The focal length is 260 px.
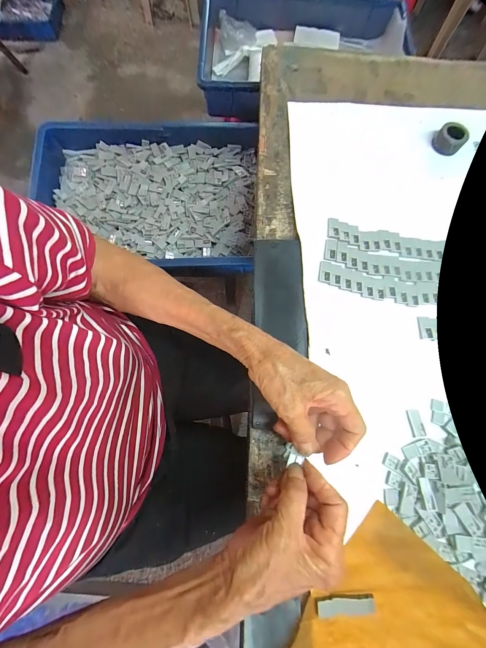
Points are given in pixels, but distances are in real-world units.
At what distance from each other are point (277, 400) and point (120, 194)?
0.48 metres

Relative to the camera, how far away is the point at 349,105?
39.5 centimetres

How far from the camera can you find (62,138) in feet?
1.74

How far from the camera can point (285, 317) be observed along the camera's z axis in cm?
30.0

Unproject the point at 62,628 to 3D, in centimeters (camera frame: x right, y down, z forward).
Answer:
(-14.8, 25.0, 21.7)

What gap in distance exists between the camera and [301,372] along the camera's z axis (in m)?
0.21

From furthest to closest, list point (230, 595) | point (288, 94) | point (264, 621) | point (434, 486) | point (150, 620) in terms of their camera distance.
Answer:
point (288, 94), point (434, 486), point (264, 621), point (150, 620), point (230, 595)

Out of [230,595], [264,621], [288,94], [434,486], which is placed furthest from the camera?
[288,94]

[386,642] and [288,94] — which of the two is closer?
[386,642]

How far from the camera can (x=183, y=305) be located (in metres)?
0.24

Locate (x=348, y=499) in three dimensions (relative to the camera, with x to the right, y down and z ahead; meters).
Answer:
(0.103, 0.171, 0.257)

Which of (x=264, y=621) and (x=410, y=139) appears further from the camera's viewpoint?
(x=410, y=139)

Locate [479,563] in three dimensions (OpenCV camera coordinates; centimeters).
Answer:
(22.7, 23.0, 25.3)

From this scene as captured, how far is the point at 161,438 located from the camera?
319mm

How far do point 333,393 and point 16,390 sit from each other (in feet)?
0.71

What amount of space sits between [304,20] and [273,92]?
1.696 ft

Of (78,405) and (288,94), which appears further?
(288,94)

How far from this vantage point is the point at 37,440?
184mm

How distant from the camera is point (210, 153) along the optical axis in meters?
0.53

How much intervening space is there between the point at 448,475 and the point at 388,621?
143 mm

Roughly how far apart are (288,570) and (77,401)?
0.643 feet

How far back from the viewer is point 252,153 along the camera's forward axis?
0.53 metres

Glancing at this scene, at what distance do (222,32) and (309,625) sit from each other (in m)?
1.03
